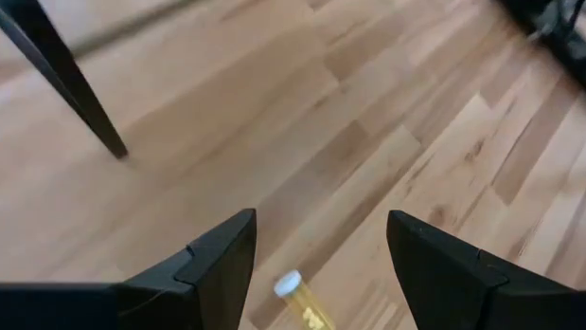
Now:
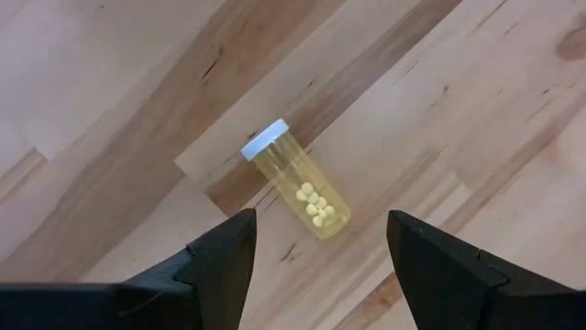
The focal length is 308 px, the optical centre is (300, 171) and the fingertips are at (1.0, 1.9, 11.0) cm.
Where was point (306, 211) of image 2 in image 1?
[308, 325]
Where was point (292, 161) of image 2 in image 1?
[302, 293]
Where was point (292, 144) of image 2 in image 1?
[302, 283]
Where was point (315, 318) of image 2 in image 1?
out of view
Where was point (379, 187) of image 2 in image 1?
[347, 305]
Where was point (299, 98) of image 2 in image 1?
[303, 253]
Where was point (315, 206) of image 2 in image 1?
[313, 321]
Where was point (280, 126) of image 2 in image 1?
[297, 278]
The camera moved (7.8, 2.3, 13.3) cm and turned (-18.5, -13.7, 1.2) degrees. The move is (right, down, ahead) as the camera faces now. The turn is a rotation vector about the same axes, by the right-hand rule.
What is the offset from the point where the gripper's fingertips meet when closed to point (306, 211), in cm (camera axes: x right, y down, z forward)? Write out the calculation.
Match in image 1: (308, 325)
Lens distortion: small
Without the rotation = (308, 325) rotated by (18.5, 13.7, -1.2) degrees = (382, 216)
Shift in x = 382 - 306 = 76 px
Pixels from centre = 382 - 300 = 82 px
Depth = (focal length × move right - pixels from centre × move ahead) / shift = (308 × 7.8 - 82 × 13.3) / 76 = (2402.4 - 1090.6) / 76 = 1311.8 / 76 = 17.3 cm
Right of the camera = (x - centre x) × depth / focal length = (306 - 300) × 17.3 / 308 = 0.3 cm
Down from the camera = (y - centre y) × depth / focal length = (211 - 171) × 17.3 / 308 = 2.2 cm
Offset = (right, down, depth) - fingertips = (0.3, 2.2, 17.3) - (1.0, 1.9, 11.0) = (-0.7, 0.3, 6.3) cm
Between the fingers? no
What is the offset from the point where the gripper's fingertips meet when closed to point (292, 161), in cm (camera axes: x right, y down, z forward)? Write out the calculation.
Match in image 1: (302, 293)
Lens distortion: small
Without the rotation = (302, 293) rotated by (18.5, 13.7, -1.2) degrees = (376, 188)
Shift in x = 376 - 292 = 84 px
Pixels from centre = 376 - 300 = 76 px
Depth = (focal length × move right - pixels from centre × move ahead) / shift = (308 × 7.8 - 76 × 13.3) / 84 = (2402.4 - 1010.8) / 84 = 1391.6 / 84 = 16.6 cm
Right of the camera = (x - centre x) × depth / focal length = (292 - 300) × 16.6 / 308 = -0.4 cm
Down from the camera = (y - centre y) × depth / focal length = (161 - 171) × 16.6 / 308 = -0.5 cm
Offset = (right, down, depth) - fingertips = (-0.4, -0.5, 16.6) - (1.0, 1.9, 11.0) = (-1.4, -2.4, 5.6) cm
Between the fingers? no
